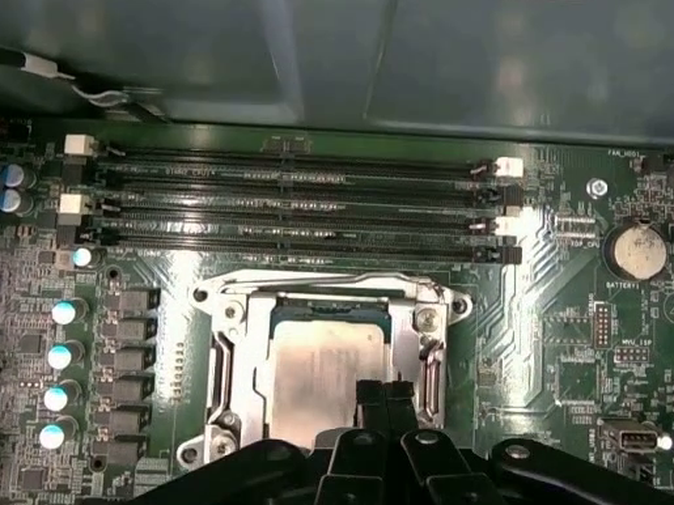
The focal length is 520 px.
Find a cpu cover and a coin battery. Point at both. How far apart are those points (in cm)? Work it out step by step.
Cpu cover: pixel (240, 347), depth: about 18.0 cm
Coin battery: pixel (632, 253), depth: about 18.9 cm
Gap in the image plane: about 14.5 cm
Depth gap = 18.9 - 18.0 = 0.9 cm
Total distance = sqrt(gap in the image plane^2 + depth gap^2) = sqrt(14.5^2 + 0.9^2) = 14.5 cm
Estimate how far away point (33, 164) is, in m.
0.188
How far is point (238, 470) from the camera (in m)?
0.102
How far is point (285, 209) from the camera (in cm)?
18.9
